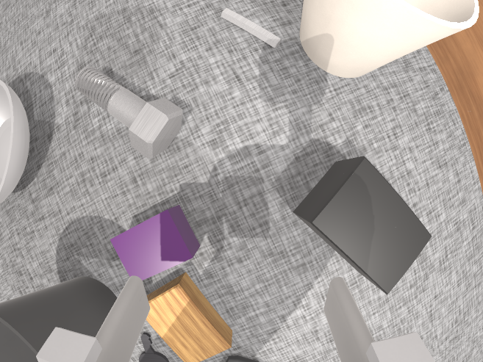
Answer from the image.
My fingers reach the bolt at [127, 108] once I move 2.6 inches left, 3.0 inches up and 2.5 inches forward.
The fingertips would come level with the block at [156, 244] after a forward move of 1.6 inches.
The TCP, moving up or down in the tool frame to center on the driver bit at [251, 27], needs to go 5.1 inches up.
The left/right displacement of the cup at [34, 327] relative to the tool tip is 3.8 inches left.
